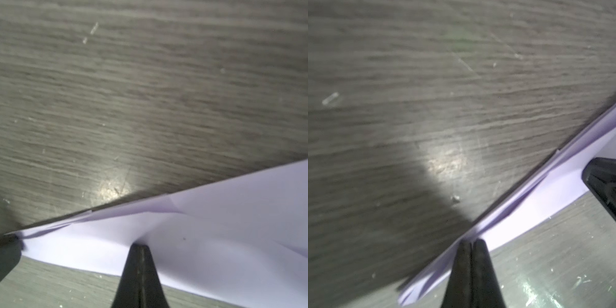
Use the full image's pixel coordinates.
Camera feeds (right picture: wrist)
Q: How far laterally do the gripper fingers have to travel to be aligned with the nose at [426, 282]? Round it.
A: 2 cm left
